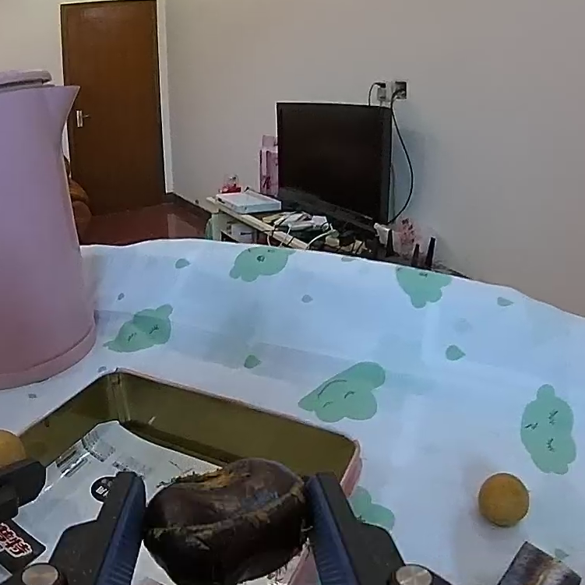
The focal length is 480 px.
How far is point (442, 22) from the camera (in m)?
1.177
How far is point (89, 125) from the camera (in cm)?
370.5
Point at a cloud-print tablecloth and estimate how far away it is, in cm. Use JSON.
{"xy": [450, 386], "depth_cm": 30.1}
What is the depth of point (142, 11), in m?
3.371
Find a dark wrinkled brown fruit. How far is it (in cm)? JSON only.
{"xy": [227, 522], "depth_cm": 10.0}
